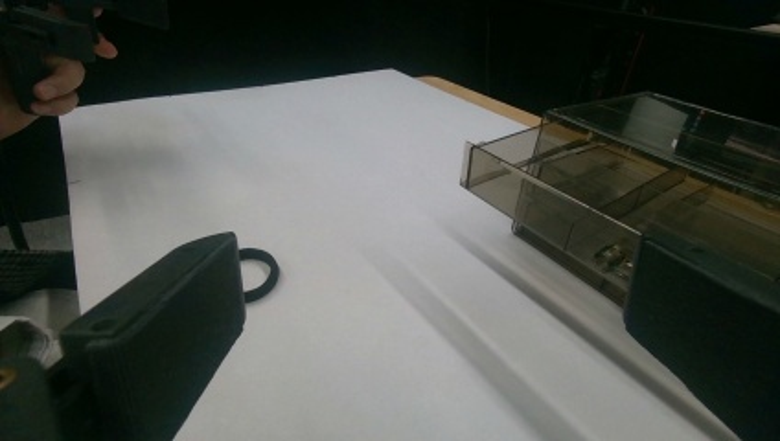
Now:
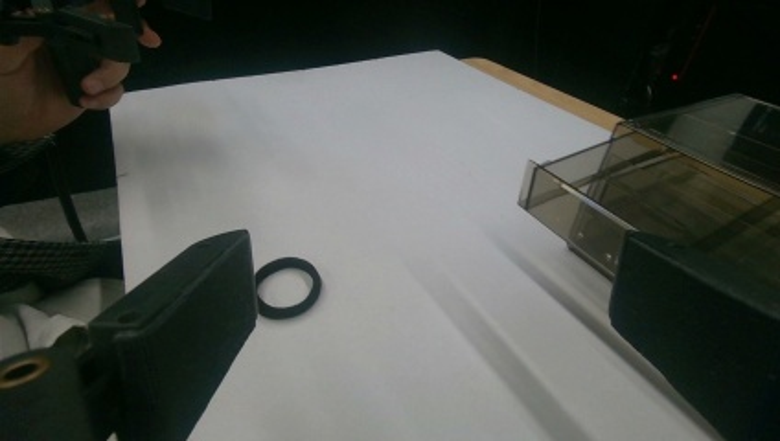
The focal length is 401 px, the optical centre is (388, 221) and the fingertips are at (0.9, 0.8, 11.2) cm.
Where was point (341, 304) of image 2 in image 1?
[298, 288]
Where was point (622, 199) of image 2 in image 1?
[557, 181]
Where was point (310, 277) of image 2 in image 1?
[268, 266]
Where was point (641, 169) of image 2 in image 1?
[572, 155]
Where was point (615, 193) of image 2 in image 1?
[552, 178]
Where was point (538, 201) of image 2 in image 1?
[478, 180]
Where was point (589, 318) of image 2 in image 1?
[538, 295]
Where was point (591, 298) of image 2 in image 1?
[537, 276]
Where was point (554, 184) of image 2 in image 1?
[493, 163]
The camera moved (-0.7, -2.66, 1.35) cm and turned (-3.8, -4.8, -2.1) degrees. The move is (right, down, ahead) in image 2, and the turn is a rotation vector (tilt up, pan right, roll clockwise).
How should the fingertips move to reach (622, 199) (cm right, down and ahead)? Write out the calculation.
Same point in image 1: (557, 181)
Lens distortion: small
Without the rotation = (557, 181) rotated by (3.8, 4.8, 2.1) degrees = (602, 159)
Parallax in y = 159 - 199 = -40 px
Pixels from centre = 159 - 221 = -62 px
Depth = (focal length · move down - pixels from centre · move ahead) / parallax = (401 · (-2.66) - (-62) · 1.35) / (-40) = (-1066.66 - (-83.7)) / (-40) = -982.96 / (-40) = 24.6 cm
Right of the camera ≈ 14.5 cm
Down from the camera ≈ -1.4 cm
Offset = (right, down, depth) - fingertips = (14.5, -1.4, 24.6) - (0.9, 0.8, 11.2) = (13.6, -2.2, 13.4) cm
Would closing now pinch that exact spot? no
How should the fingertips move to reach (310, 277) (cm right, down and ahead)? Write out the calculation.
Same point in image 1: (268, 266)
Lens distortion: small
Without the rotation = (268, 266) rotated by (3.8, 4.8, 2.1) degrees = (303, 235)
Parallax in y = 235 - 277 = -42 px
Pixels from centre = 235 - 221 = 14 px
Depth = (focal length · move down - pixels from centre · move ahead) / parallax = (401 · (-2.66) - 14 · 1.35) / (-42) = (-1066.66 - 18.9) / (-42) = -1085.56 / (-42) = 25.8 cm
Right of the camera = (x - centre x) · depth / focal length = (310 - 388) · 25.8 / 401 = -5.0 cm
Down from the camera = (y - centre y) · depth / focal length = (277 - 221) · 25.8 / 401 = 3.6 cm
Offset = (right, down, depth) - fingertips = (-5.0, 3.6, 25.8) - (0.9, 0.8, 11.2) = (-5.9, 2.8, 14.6) cm
Would closing now pinch that exact spot? no
